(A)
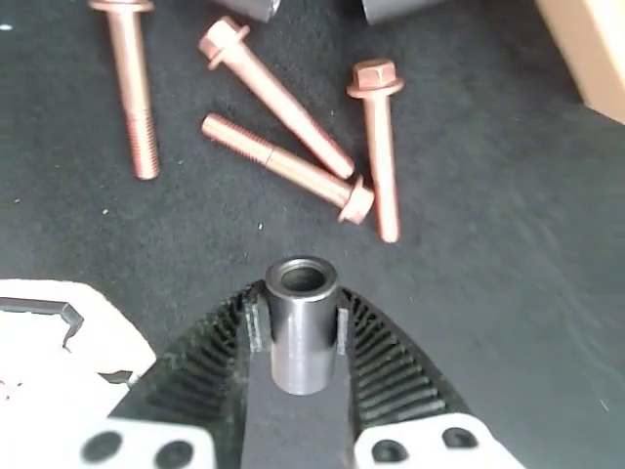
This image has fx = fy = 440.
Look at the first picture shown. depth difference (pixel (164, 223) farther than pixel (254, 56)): 40 millimeters.
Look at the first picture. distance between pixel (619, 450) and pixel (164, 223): 310 millimeters.
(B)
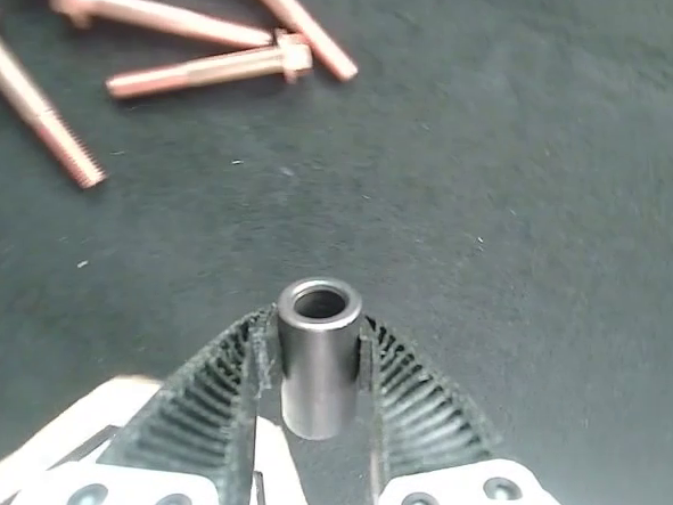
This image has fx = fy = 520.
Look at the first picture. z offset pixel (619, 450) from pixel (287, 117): 99 millimeters.
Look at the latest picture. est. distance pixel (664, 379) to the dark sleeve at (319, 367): 234 millimeters.
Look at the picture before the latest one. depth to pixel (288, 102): 177 millimeters.
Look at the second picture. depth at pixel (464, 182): 239 millimeters.
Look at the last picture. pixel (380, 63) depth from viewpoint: 226 millimeters.
